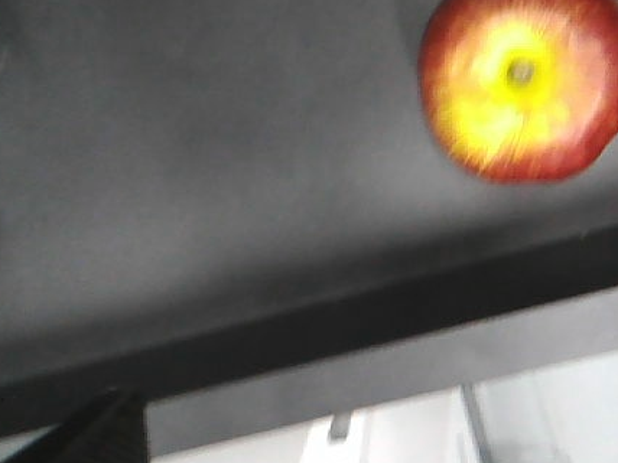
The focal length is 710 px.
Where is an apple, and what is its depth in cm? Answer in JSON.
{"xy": [530, 65], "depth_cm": 21.1}
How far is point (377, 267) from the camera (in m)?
0.315
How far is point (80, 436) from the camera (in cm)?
9.7
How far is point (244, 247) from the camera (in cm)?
31.2
